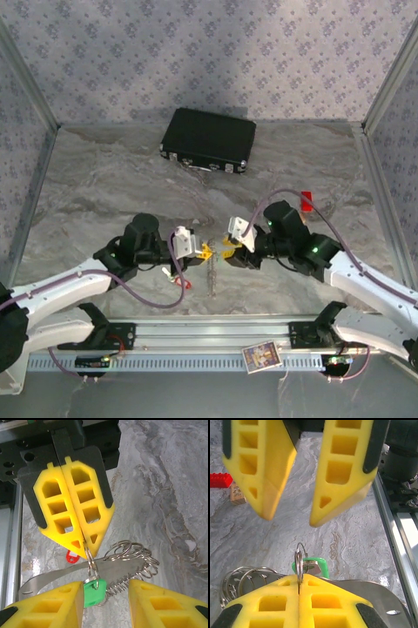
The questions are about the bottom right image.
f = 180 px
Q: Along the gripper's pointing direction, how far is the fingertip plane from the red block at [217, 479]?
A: Close to 35.1 centimeters.
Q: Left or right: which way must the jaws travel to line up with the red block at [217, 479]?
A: left
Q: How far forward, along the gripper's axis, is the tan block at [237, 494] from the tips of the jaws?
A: 30.2 centimeters ahead.
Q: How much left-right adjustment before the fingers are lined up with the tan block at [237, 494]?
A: Probably 12.8 centimeters to the left.
